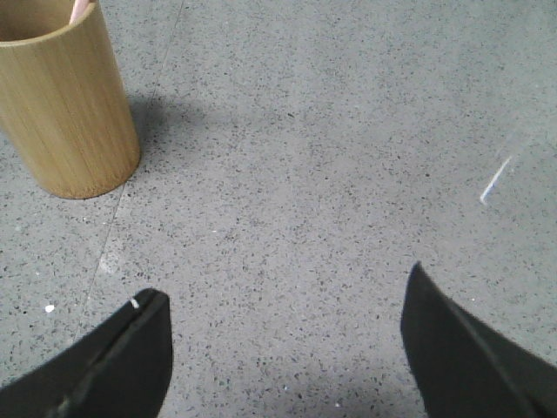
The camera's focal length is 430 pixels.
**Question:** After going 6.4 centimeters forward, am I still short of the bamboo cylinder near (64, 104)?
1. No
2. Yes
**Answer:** 2.

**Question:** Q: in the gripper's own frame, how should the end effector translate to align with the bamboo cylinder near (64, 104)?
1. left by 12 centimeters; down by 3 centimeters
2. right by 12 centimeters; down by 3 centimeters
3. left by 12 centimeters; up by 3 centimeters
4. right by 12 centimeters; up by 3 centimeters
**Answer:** 3.

